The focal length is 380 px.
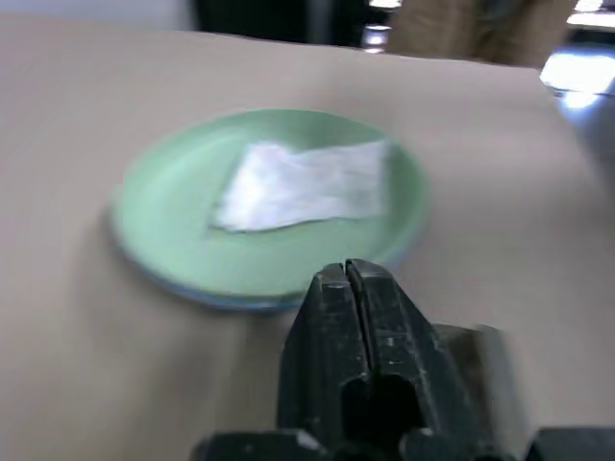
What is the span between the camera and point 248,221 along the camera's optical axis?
0.23m

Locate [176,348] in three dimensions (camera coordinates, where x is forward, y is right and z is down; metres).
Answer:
(0.180, -0.063, 0.055)

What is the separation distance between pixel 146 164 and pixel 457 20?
2.935ft

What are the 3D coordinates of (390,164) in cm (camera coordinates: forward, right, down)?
(25.5, 5.6, -4.6)

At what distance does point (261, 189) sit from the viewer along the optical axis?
0.827 feet

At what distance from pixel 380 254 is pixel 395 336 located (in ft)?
0.45

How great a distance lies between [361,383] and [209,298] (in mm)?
129

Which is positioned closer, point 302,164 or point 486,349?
point 486,349

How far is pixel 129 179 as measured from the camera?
0.24 meters

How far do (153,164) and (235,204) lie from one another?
0.07m

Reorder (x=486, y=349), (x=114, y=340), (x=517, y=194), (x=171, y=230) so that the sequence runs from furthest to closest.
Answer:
(x=517, y=194), (x=171, y=230), (x=114, y=340), (x=486, y=349)

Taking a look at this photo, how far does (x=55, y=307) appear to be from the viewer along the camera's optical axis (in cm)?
19.3

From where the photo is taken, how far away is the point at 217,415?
0.16 m

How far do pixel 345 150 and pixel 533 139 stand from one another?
0.571 feet

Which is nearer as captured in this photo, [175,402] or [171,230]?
[175,402]

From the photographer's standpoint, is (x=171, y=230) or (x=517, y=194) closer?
(x=171, y=230)

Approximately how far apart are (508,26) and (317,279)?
40.77 inches

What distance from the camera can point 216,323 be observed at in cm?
19.0

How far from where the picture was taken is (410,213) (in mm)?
218

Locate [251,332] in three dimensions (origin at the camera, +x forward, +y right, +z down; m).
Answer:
(0.187, -0.028, 0.049)

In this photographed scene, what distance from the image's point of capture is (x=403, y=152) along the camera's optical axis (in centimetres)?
25.3

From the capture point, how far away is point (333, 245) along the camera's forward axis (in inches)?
8.66

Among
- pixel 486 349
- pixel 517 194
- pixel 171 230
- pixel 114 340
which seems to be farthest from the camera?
pixel 517 194
